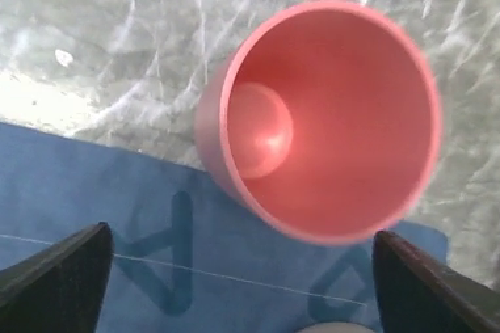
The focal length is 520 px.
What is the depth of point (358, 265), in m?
0.285
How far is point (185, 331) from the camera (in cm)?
25.7
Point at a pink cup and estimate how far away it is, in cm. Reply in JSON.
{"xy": [319, 117], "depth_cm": 24.4}
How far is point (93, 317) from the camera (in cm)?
14.4
